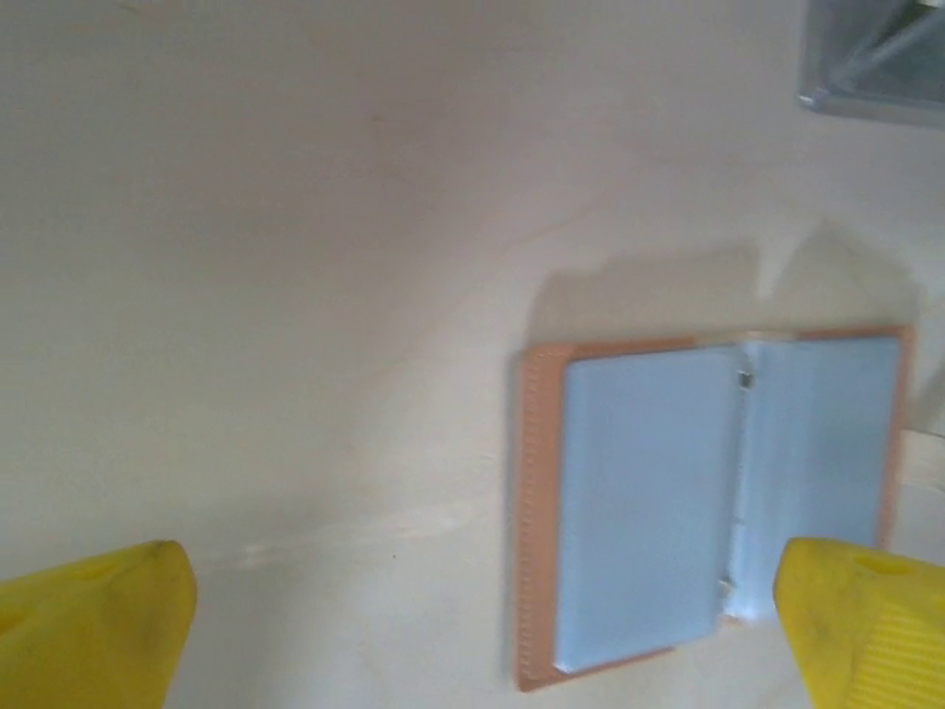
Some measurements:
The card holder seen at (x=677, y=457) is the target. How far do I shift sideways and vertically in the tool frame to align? right by 5.9 cm, down by 3.1 cm
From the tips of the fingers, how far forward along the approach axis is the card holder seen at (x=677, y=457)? 7.4 cm
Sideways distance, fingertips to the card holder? right by 5.9 cm
